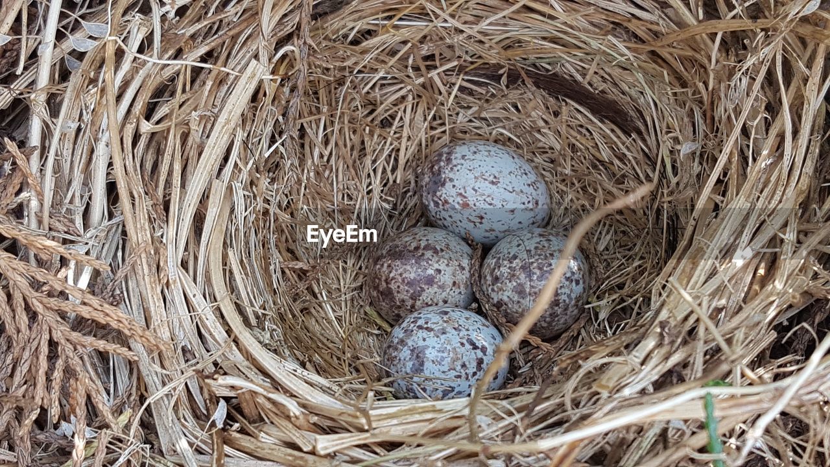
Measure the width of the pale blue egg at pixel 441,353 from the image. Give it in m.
0.018 metres
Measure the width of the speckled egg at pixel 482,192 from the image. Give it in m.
0.016 metres
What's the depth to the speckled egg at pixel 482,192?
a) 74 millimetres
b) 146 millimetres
b
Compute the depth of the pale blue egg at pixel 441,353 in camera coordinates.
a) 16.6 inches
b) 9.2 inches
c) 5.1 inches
c
